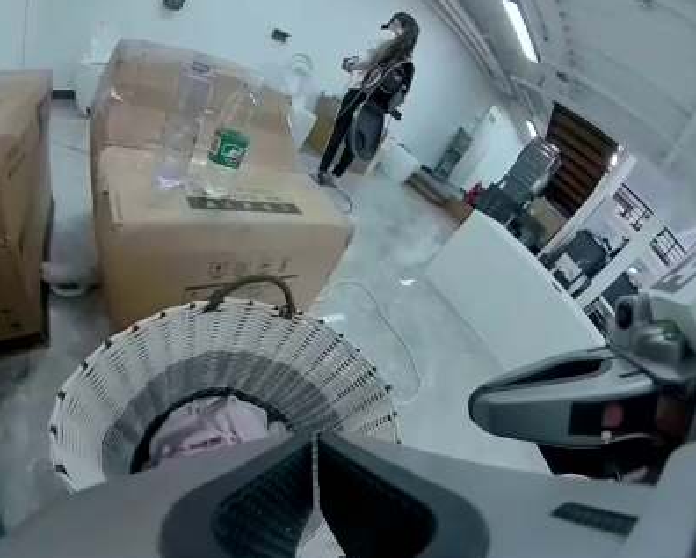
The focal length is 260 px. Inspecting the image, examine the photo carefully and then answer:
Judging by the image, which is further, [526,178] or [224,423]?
[526,178]

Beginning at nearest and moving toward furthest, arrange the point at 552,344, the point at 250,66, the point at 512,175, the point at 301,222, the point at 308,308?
the point at 301,222, the point at 308,308, the point at 552,344, the point at 250,66, the point at 512,175

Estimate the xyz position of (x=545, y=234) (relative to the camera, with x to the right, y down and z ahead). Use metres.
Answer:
(2.575, -0.602, 3.108)

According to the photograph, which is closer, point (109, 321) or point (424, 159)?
point (109, 321)

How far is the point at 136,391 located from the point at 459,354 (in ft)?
4.58

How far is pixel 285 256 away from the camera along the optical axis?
1.848 ft

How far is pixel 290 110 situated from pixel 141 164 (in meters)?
0.53

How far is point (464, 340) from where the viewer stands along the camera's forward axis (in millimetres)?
1462

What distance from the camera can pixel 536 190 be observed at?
3.50 metres

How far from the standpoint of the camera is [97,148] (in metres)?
0.39

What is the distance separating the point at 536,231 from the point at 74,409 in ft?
13.55

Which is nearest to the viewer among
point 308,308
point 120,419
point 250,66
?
point 120,419

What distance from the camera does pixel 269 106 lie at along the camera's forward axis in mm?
710

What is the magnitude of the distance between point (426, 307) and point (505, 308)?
18.94 inches

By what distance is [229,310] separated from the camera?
355 millimetres

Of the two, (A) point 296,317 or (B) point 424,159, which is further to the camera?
(B) point 424,159

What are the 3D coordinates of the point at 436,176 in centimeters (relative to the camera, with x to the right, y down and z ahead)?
(149.1, -170.0, 427.9)

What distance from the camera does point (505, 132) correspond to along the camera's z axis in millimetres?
4256

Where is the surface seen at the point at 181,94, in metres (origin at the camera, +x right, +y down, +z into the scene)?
(-0.241, -0.290, 0.315)

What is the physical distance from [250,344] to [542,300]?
155.3 cm

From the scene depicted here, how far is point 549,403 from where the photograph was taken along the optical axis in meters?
0.11

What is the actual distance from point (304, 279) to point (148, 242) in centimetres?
39.8

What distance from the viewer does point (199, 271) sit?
43.1 centimetres
